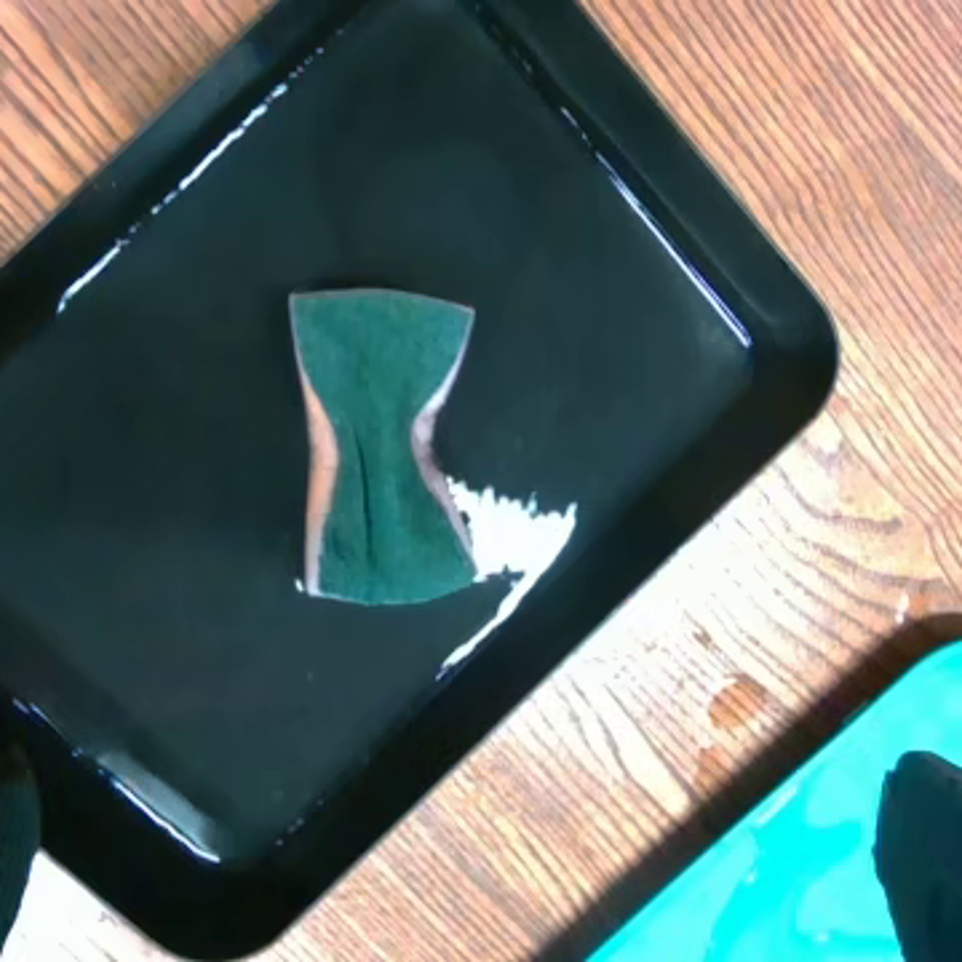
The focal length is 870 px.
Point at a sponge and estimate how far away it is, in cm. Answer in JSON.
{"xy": [380, 338], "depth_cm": 24.8}
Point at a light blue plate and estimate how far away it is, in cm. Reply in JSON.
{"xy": [778, 899], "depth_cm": 32.3}
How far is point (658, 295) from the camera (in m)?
0.29
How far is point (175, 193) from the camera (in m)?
0.26
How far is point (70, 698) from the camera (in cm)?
27.6
